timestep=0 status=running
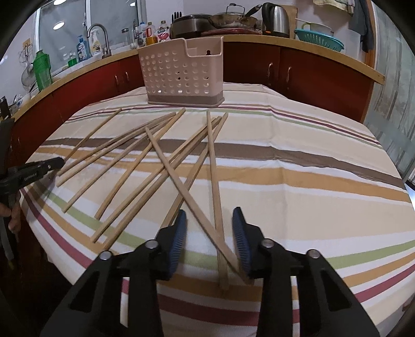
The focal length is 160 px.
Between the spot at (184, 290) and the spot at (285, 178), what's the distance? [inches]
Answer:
5.7
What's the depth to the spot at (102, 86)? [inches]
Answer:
24.7
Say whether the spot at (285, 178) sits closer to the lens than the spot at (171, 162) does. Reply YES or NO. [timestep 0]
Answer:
YES
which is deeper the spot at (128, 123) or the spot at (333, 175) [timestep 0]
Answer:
spot at (128, 123)
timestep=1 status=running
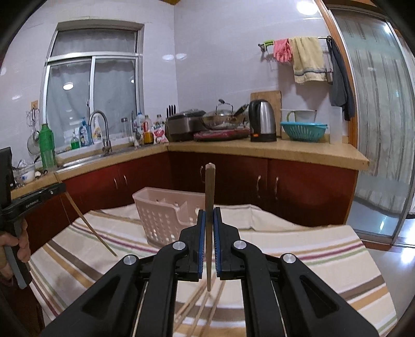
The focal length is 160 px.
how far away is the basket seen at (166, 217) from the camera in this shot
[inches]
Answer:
12.7
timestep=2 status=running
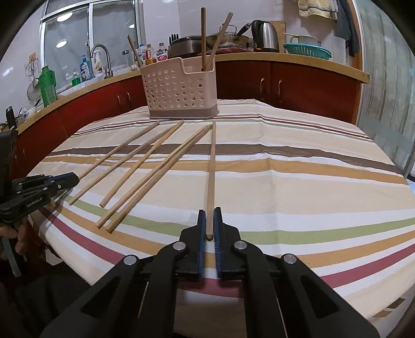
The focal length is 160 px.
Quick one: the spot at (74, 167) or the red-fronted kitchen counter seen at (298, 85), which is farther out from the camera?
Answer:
red-fronted kitchen counter seen at (298, 85)
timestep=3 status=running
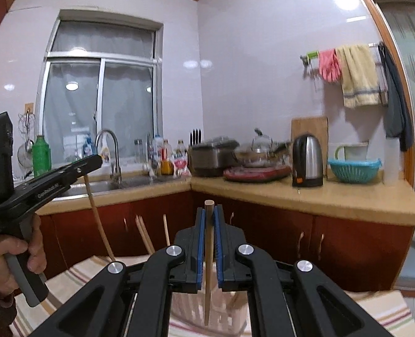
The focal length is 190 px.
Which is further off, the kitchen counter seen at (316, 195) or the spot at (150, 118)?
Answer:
spot at (150, 118)
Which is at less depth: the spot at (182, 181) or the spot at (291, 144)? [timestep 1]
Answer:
spot at (291, 144)
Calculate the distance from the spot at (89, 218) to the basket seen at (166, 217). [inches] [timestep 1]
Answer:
18.3
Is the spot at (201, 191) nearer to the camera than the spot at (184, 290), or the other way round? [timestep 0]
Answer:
spot at (184, 290)
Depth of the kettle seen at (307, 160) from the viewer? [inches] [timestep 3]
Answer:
28.2
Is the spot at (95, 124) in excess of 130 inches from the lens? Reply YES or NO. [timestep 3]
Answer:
NO
